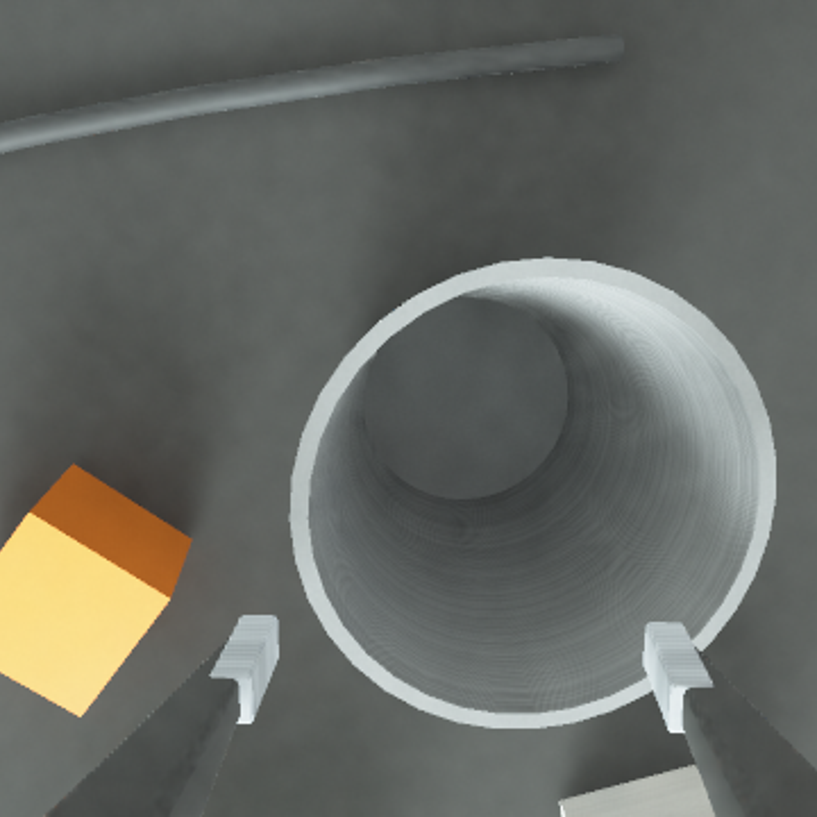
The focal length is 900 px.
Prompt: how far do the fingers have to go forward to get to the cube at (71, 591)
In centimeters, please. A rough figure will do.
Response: 4 cm forward.

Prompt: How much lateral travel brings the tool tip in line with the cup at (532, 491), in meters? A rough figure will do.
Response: That's 0.02 m to the right.

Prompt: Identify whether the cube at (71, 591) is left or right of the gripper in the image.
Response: My answer: left.

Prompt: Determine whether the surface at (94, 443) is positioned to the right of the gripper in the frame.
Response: No.

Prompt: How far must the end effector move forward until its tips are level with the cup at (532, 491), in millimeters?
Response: Estimated 78 mm.

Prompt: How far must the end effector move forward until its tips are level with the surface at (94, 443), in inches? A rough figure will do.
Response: About 3 in along the axis.

